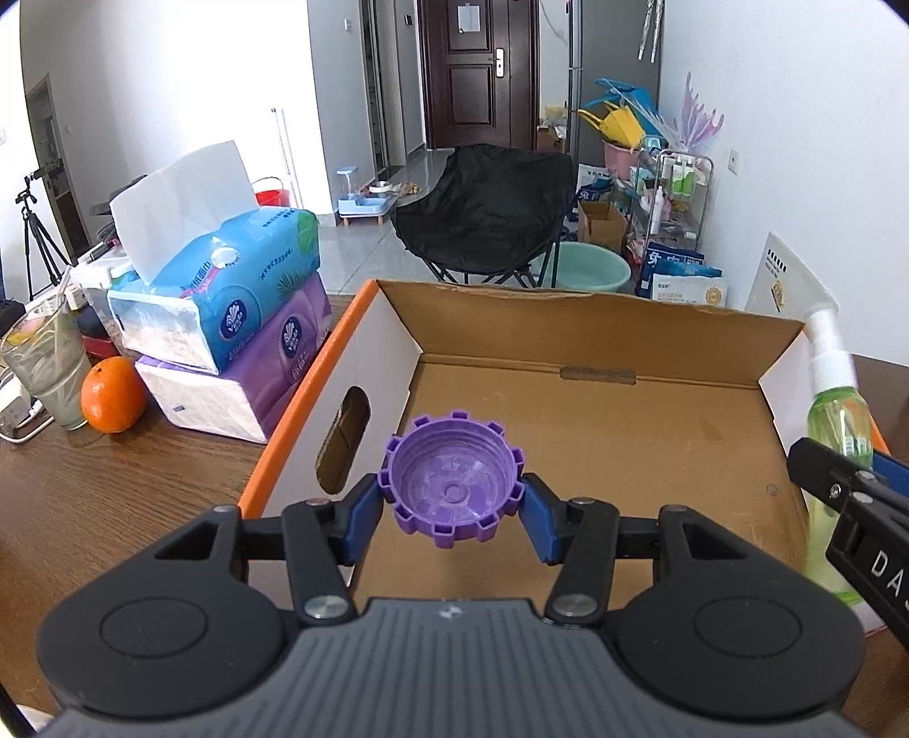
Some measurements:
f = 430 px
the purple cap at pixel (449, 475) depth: 16 centimetres
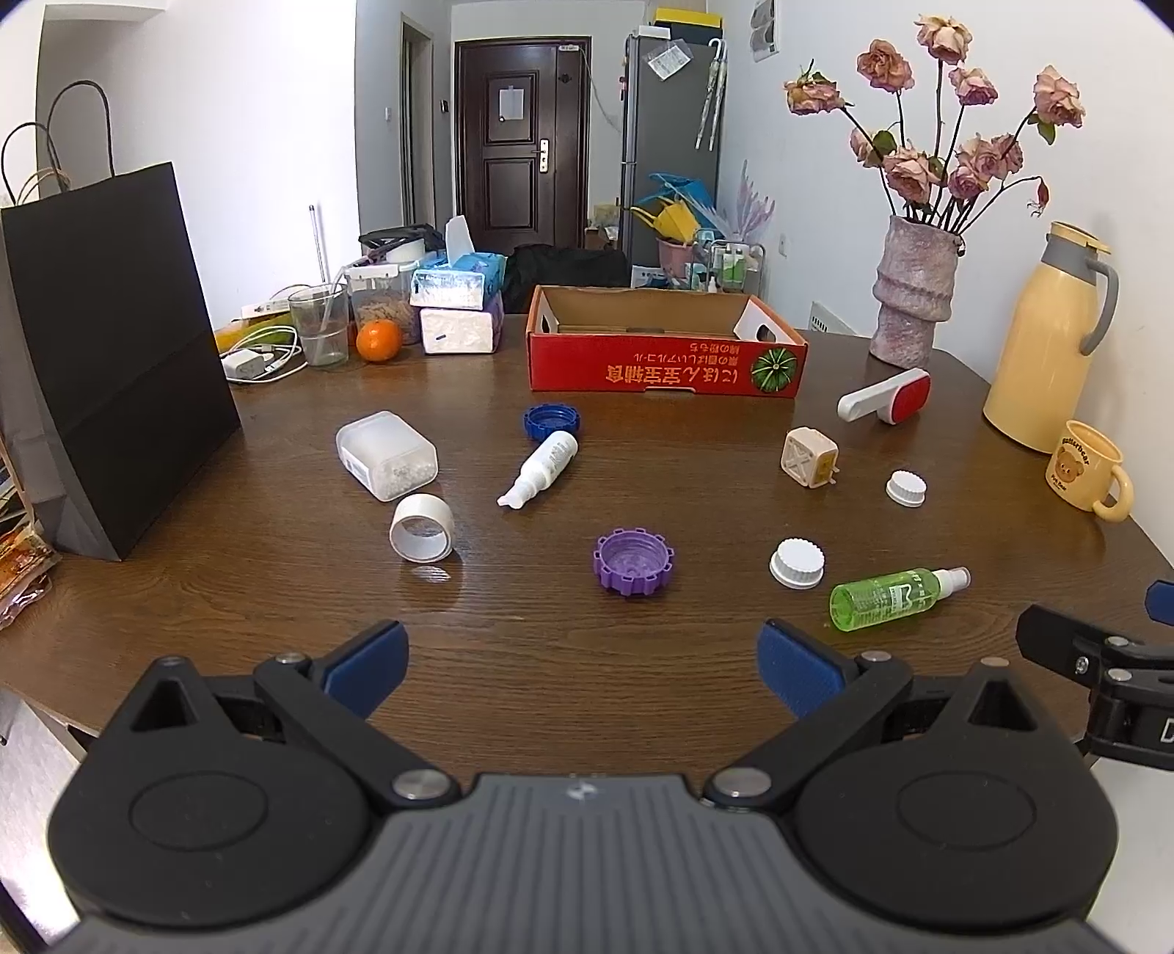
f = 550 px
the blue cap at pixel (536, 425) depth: 52 centimetres
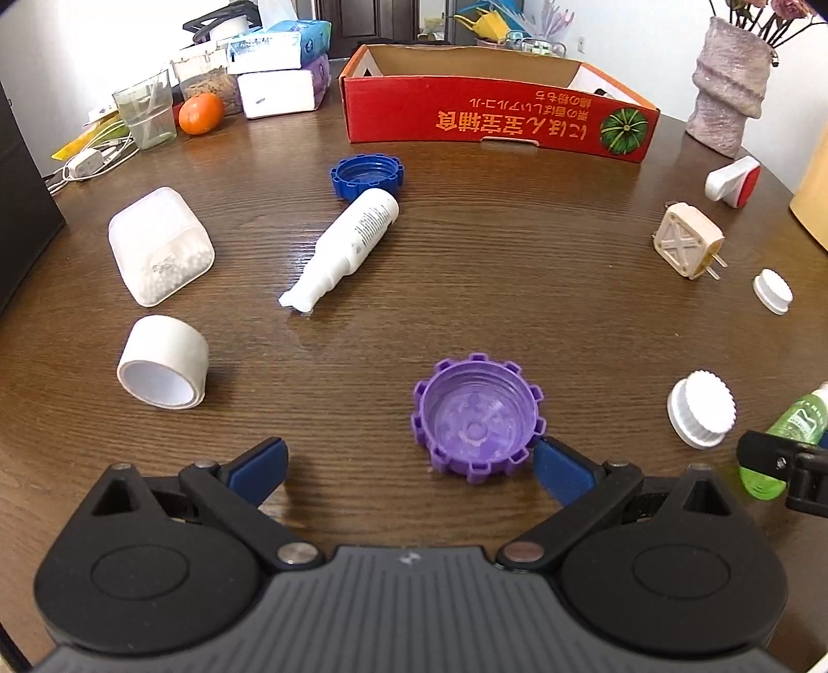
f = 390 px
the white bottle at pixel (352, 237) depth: 21 centimetres
